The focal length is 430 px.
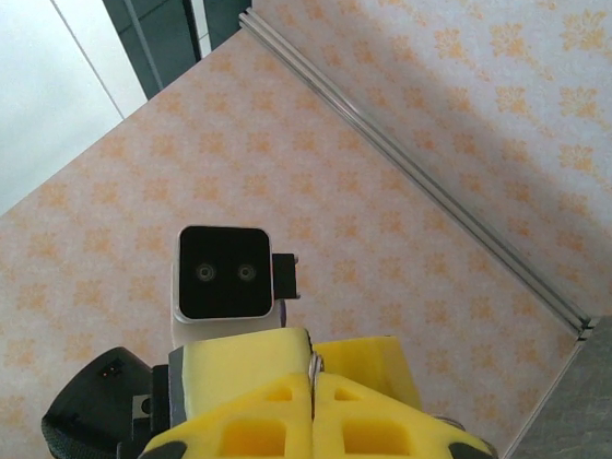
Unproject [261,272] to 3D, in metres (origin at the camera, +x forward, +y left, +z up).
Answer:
(0.198, 0.020, -0.020)

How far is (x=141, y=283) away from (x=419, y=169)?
1.913 ft

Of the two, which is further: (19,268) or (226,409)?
(19,268)

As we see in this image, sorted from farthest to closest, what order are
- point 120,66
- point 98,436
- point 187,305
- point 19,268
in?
point 120,66 → point 19,268 → point 98,436 → point 187,305

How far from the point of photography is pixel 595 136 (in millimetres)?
550

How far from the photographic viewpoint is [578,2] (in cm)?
45.6

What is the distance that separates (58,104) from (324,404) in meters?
2.597

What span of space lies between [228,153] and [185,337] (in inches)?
28.26

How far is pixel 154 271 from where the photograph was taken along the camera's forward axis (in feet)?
2.593

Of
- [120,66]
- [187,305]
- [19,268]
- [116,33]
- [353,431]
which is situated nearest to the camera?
[353,431]

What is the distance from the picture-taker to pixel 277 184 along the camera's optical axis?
859 millimetres

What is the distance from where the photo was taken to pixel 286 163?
872 mm

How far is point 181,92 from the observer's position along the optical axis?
88.6 centimetres

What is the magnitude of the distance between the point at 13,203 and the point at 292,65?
221.4 centimetres

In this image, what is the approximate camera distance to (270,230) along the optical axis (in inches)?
32.82

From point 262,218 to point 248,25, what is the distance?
42.7cm

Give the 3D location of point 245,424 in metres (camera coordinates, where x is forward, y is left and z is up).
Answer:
(0.071, 0.010, -0.033)

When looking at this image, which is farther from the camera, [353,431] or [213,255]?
[213,255]

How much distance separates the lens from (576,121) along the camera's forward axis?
55.6cm

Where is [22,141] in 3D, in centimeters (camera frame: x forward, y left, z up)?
(220.1, 144.6, 44.8)

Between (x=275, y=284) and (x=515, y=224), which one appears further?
(x=515, y=224)

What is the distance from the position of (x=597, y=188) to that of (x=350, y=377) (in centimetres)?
64.9

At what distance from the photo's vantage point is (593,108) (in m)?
0.526
